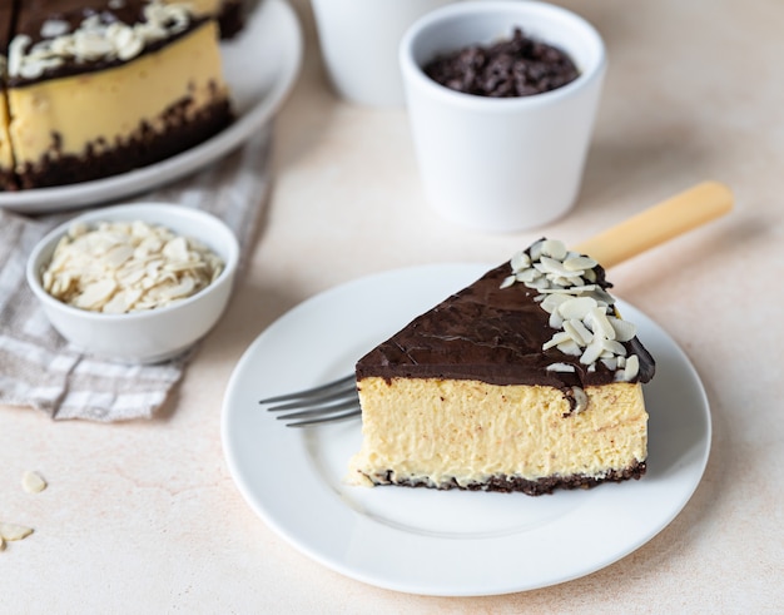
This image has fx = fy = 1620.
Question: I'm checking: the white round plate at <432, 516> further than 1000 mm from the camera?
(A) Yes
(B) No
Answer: (B)

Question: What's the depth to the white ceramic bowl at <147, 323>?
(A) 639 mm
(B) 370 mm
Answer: (A)

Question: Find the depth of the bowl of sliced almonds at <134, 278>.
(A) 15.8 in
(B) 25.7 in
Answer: (B)

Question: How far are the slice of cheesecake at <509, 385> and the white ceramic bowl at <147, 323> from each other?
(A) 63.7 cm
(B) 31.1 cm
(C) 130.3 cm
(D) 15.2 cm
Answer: (D)

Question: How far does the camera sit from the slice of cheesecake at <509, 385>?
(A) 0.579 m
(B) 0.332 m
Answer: (A)

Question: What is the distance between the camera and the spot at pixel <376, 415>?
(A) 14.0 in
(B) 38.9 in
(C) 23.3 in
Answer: (C)

